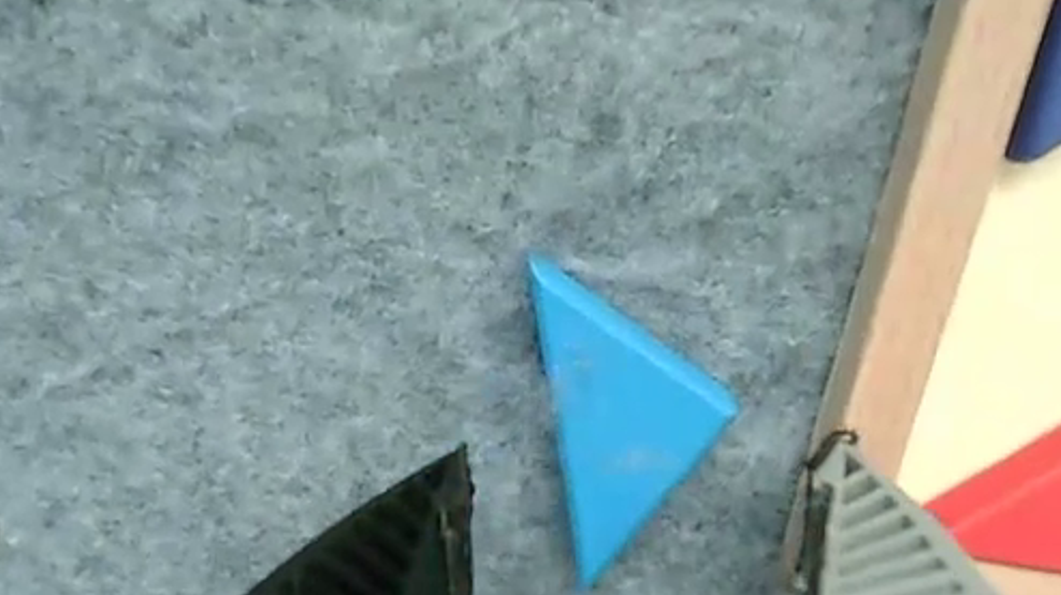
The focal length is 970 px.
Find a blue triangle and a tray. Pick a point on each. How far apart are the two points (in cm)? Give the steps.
Blue triangle: pixel (623, 413), depth ~ 13.0 cm
Tray: pixel (933, 187), depth ~ 12.0 cm
Offset in the image plane ~ 4.7 cm
Depth offset = 13.0 - 12.0 = 1.0 cm
Total distance = sqrt(offset in the image plane**2 + depth offset**2) = sqrt(4.7**2 + 1.0**2) = 4.8 cm
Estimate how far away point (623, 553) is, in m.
0.143
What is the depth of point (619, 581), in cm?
14.4
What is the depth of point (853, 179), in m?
0.127
